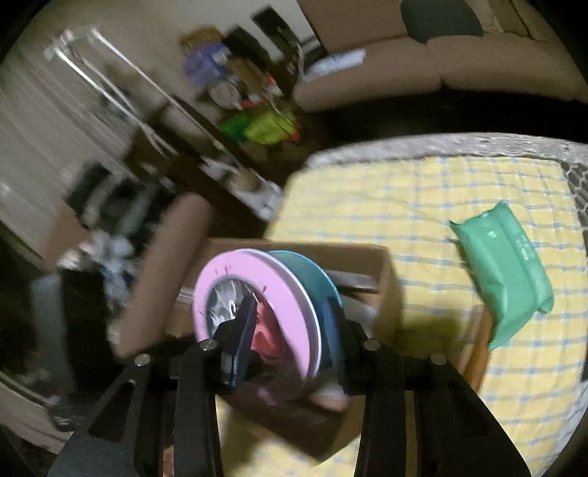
What's the depth to the point at (248,75)? Roughly is fine.
Answer: From the viewpoint of this photo, the point at (248,75) is 1235 mm away.
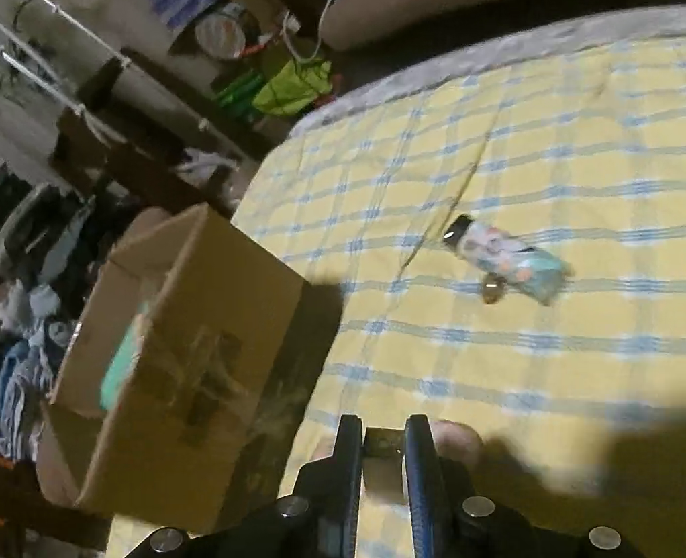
What's the depth to the point at (53,360)? Roughly is fine.
Answer: From the viewpoint of this photo, the point at (53,360) is 776 mm away.
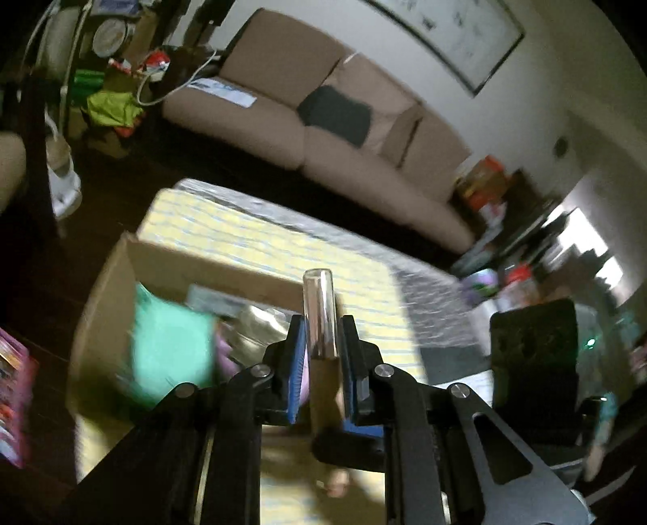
What's the depth to the point at (170,367)? Roughly is fine.
Answer: From the viewpoint of this photo, the point at (170,367) is 171 mm away.
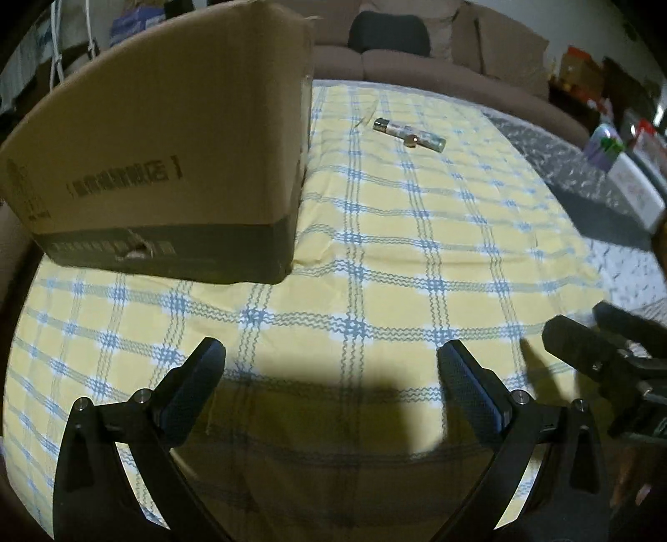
What's the depth to the point at (517,344)? Roughly is fine.
Answer: From the viewpoint of this photo, the point at (517,344) is 109 mm away.
